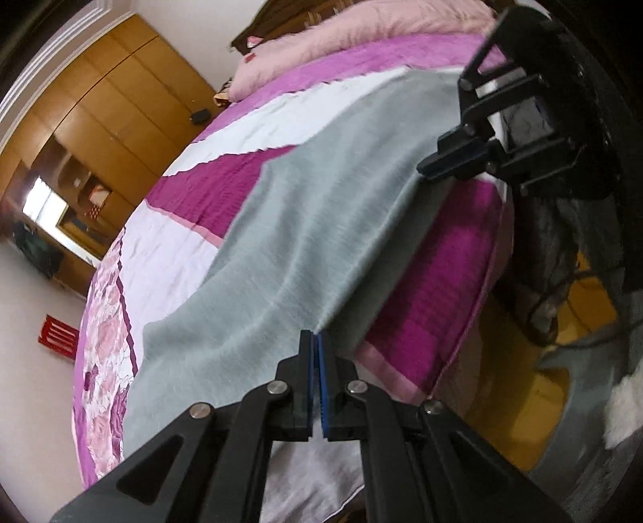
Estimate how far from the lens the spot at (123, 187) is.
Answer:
78.0 inches
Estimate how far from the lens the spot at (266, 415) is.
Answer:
2.6 inches
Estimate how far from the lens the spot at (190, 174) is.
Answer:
25.5 inches
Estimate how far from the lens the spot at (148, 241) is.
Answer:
20.6 inches
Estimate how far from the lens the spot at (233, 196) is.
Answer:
13.7 inches
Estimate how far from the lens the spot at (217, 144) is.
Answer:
26.8 inches
